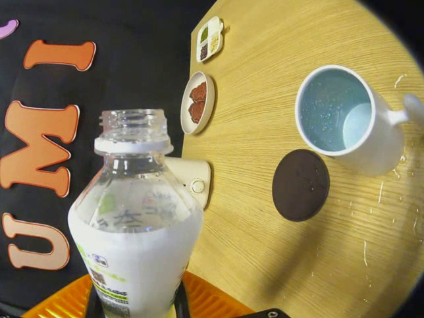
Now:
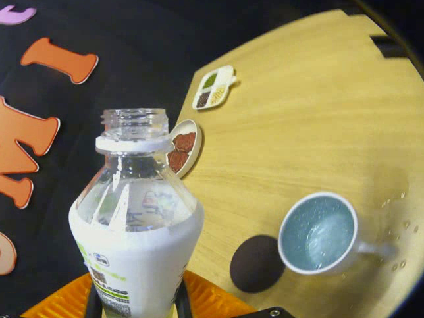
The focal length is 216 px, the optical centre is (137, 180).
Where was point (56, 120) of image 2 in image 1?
[75, 107]
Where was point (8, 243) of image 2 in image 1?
[59, 234]
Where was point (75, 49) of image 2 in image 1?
[70, 42]
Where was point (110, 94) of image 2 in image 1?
[117, 72]
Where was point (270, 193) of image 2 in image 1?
[288, 108]
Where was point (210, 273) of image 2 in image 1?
[254, 211]
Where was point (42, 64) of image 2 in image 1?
[44, 62]
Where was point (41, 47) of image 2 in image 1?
[38, 49]
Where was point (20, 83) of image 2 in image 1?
[30, 85]
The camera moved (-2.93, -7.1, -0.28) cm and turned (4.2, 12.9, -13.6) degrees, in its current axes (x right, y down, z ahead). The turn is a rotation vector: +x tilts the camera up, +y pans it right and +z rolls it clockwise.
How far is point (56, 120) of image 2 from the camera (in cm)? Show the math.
In image 1: (75, 107)
Lens distortion: too large to triangulate
Estimated depth ~ 61.5 cm
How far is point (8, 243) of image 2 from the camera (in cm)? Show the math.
In image 1: (59, 234)
Lens distortion: too large to triangulate
Estimated depth ~ 59.5 cm
